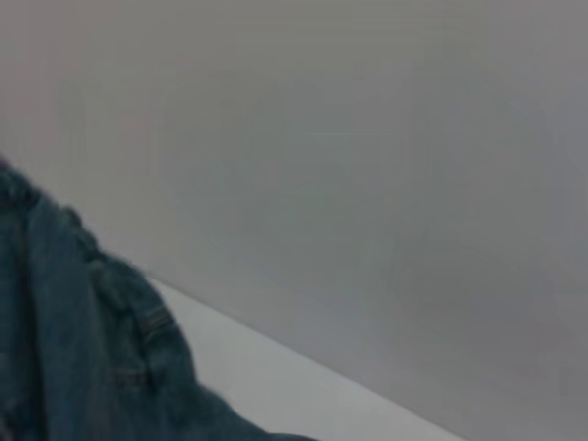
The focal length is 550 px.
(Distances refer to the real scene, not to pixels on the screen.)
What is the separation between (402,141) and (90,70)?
334 mm

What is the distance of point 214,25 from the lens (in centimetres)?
41.5

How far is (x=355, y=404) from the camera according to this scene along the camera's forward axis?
401 millimetres

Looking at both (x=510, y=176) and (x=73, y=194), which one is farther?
(x=73, y=194)

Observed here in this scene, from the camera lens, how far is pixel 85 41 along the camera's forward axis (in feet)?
1.710

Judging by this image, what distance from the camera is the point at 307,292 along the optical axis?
1.430ft

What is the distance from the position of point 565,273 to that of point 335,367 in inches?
7.55

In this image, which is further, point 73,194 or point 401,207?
point 73,194

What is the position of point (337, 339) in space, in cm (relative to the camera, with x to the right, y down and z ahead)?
(2.9, 9.0, 42.8)

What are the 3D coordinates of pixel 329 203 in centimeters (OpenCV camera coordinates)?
(2.1, -1.3, 39.7)

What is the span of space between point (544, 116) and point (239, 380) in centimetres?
28.1

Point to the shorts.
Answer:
[74, 348]

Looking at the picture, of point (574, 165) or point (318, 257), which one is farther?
point (318, 257)

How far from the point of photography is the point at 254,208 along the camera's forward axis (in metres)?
0.446

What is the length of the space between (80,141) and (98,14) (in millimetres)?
140

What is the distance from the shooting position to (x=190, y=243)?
51.5 cm

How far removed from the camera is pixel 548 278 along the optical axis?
1.039 ft

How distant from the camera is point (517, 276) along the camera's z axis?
32.7 cm
